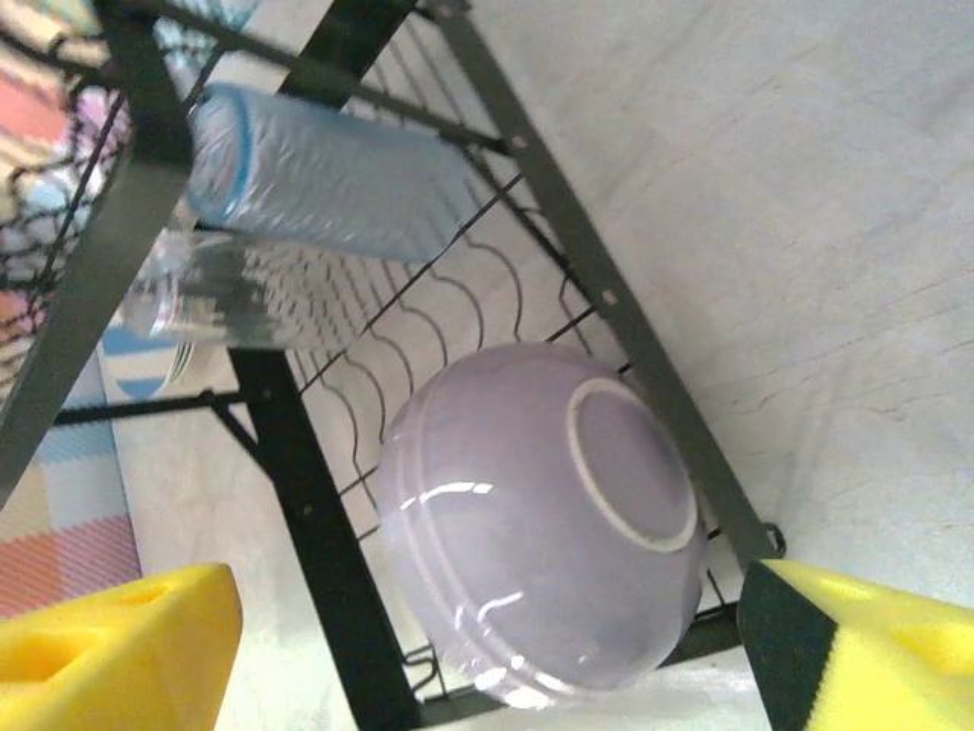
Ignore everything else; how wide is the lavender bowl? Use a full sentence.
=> For the lavender bowl, the width is 12.4 cm.
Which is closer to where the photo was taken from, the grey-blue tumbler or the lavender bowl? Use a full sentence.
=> Out of the grey-blue tumbler and the lavender bowl, closest to the camera is the lavender bowl.
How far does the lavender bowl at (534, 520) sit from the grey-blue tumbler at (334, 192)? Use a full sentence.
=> The direct distance between the grey-blue tumbler and the lavender bowl works out to 20.3 cm.
